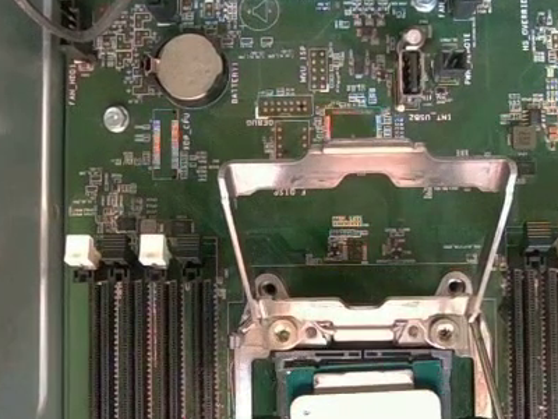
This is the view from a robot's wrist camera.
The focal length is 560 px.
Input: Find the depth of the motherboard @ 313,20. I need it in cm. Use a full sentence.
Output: The motherboard @ 313,20 has a depth from the camera of 17.1 centimeters.
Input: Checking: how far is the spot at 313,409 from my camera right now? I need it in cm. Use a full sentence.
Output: In this image, the depth of the spot at 313,409 is roughly 15.6 centimeters.
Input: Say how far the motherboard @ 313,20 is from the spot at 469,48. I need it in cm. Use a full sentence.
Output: A straight line from the motherboard @ 313,20 to the spot at 469,48 would be 4.8 centimeters long.
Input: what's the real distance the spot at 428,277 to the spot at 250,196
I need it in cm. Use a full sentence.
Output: From the spot at 428,277 to the spot at 250,196 it is 5.9 centimeters.
